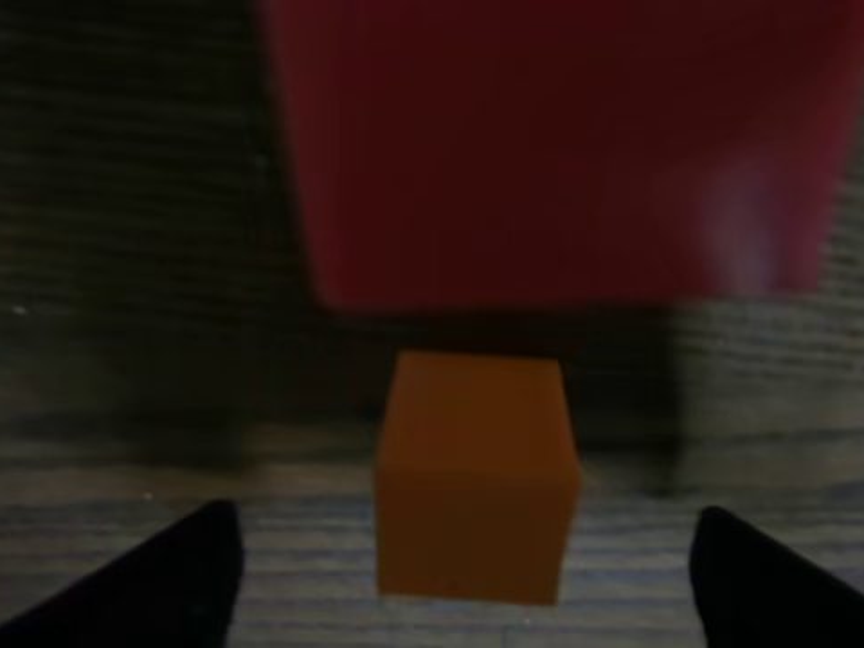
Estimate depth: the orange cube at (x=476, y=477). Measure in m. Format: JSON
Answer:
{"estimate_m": 0.07}
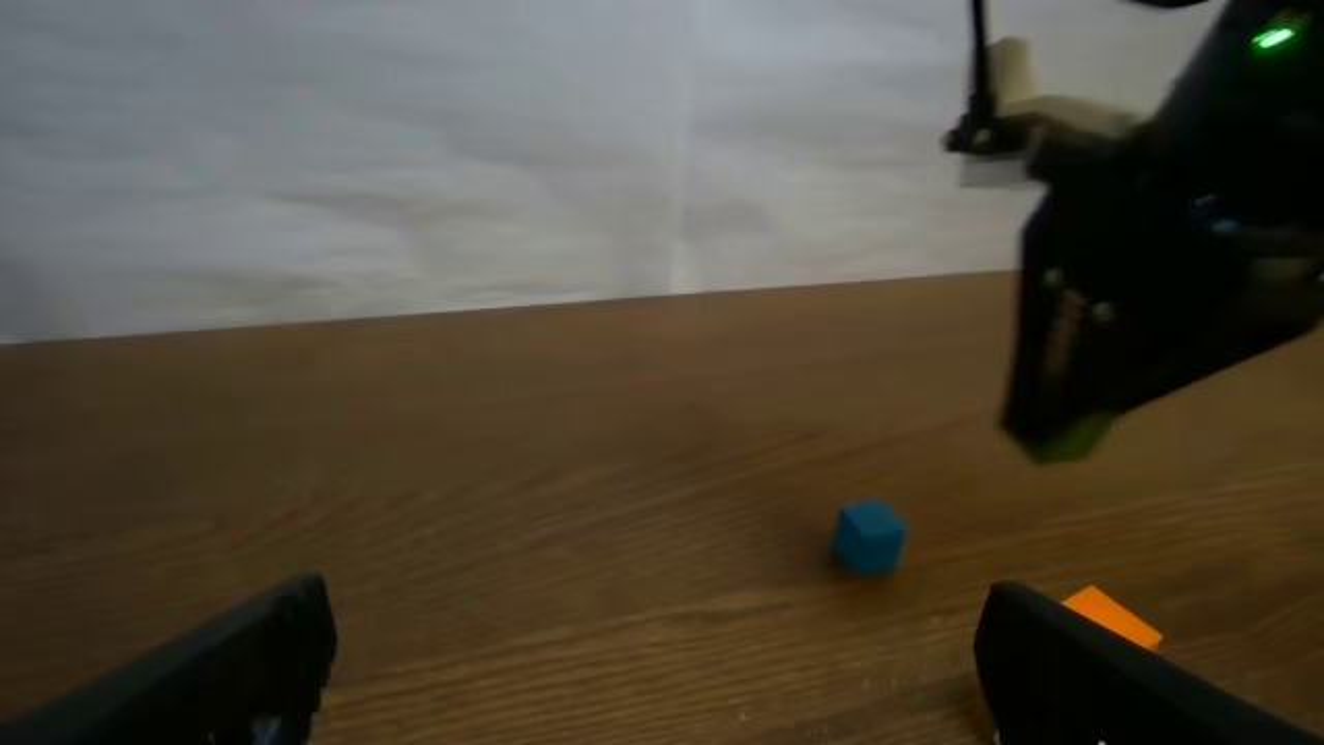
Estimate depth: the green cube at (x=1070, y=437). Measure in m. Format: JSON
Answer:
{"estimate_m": 0.26}
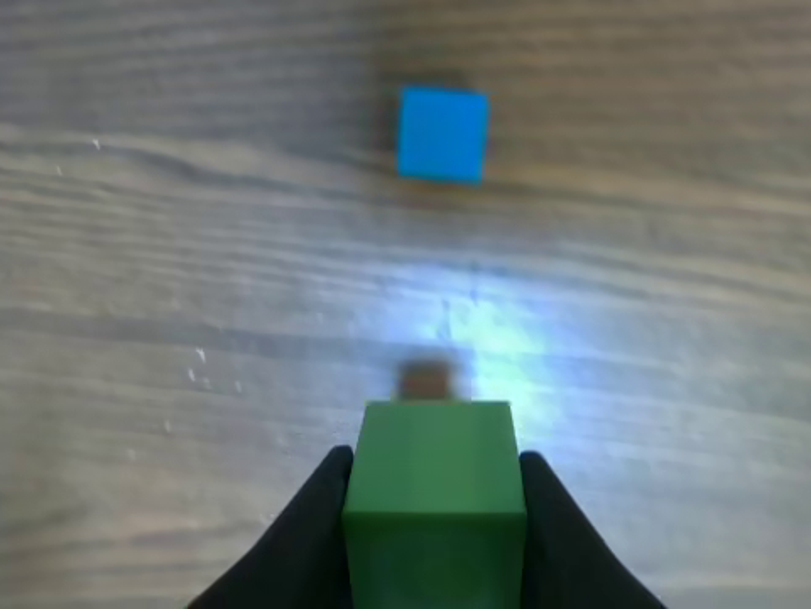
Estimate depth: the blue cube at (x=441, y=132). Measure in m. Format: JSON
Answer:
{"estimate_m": 0.17}
